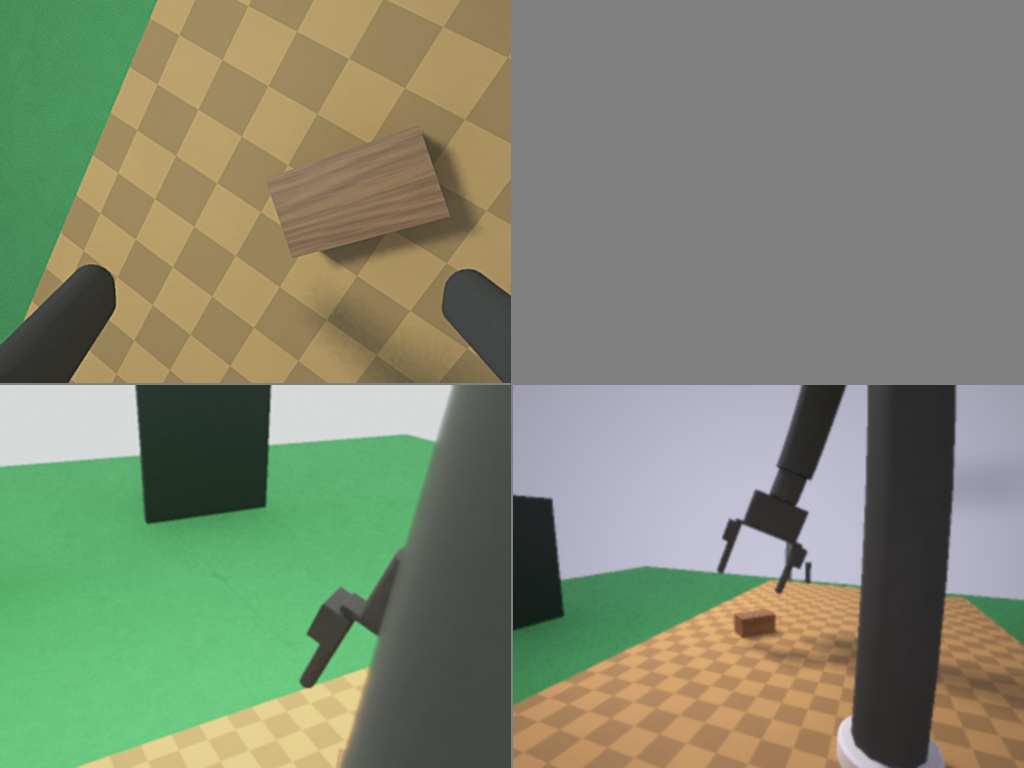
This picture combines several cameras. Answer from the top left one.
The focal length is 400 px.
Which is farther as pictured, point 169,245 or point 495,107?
point 169,245

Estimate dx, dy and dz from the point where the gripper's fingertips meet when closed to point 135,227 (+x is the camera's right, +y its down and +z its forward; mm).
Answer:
(-89, -8, 144)

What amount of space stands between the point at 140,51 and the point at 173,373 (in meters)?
0.21

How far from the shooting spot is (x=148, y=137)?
0.846ft

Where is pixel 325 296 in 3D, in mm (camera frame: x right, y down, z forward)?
(40, 61, 231)

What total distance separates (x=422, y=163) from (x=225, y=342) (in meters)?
0.17

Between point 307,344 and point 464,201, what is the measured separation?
11.9 centimetres

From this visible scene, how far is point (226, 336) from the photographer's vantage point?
255 mm

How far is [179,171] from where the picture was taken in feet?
0.83

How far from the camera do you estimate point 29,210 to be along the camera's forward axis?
1.29 meters

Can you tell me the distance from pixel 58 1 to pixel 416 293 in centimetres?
130.4

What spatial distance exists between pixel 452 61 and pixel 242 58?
11.0 cm

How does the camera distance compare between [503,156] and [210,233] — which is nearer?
[503,156]

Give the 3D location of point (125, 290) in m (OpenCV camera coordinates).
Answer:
(-0.090, 0.069, 0.278)

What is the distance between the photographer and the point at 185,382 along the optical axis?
0.27 m

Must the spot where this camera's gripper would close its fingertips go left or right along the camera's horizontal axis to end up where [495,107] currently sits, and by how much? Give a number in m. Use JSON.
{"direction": "right", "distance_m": 0.107}

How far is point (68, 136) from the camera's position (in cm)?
120.5

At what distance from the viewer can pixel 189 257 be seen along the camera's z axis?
0.846 ft

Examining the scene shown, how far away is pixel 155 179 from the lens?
26.0 cm

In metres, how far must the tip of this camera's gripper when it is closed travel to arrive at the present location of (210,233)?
0.13

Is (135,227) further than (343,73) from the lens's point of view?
Yes

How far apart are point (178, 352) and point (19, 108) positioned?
1.26 meters

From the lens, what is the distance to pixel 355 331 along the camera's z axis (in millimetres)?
227

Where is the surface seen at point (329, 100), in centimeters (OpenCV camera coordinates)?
(4.0, -5.0, 21.7)
